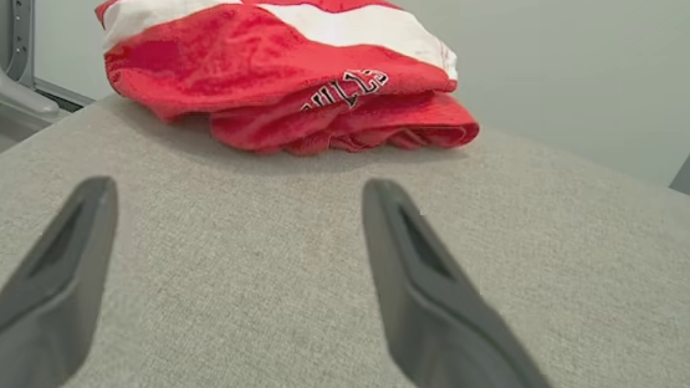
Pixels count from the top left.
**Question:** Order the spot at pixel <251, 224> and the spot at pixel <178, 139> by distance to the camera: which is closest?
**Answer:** spot at pixel <251, 224>

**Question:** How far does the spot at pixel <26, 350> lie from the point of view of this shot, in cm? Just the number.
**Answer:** 6.8

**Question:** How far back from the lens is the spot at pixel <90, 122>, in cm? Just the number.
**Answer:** 38.4

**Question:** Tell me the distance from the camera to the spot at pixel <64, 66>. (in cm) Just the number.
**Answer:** 95.2

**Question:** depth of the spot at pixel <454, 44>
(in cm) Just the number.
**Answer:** 80.1

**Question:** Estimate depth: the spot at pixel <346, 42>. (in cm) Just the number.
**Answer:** 40.3

